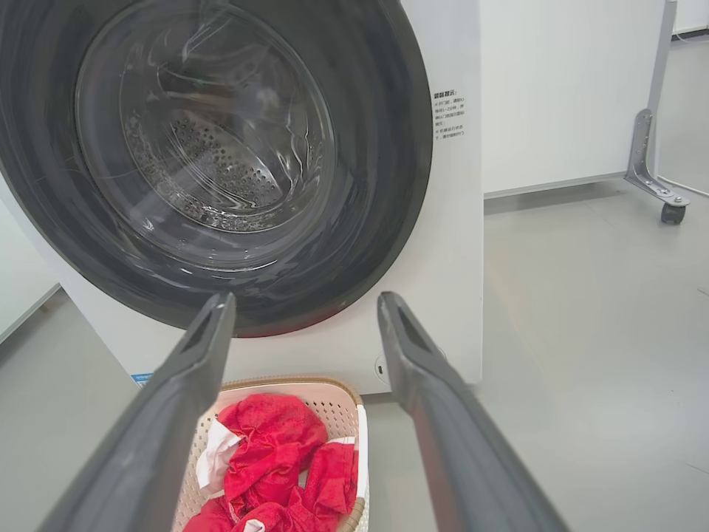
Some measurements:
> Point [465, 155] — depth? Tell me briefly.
422 mm.
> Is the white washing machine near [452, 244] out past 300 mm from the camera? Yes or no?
yes
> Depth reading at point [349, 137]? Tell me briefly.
Its depth is about 405 mm.
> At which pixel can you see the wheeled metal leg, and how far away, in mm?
[659, 188], 1014 mm
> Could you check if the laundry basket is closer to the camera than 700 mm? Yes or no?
yes
